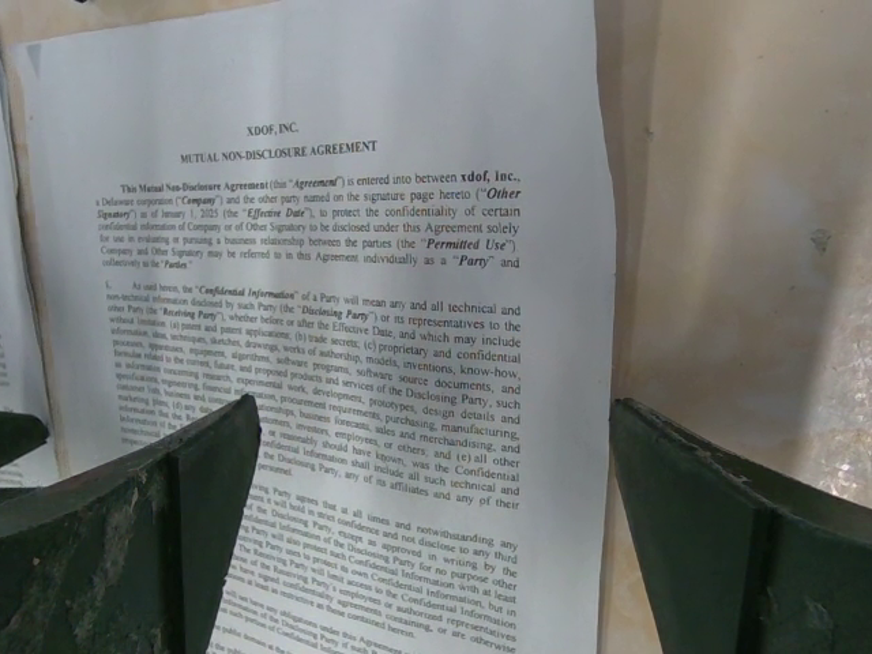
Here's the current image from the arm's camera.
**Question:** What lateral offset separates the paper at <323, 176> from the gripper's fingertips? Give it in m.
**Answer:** Estimate: 0.033 m left.

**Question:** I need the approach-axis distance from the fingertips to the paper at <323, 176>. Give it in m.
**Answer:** Estimated 0.067 m.

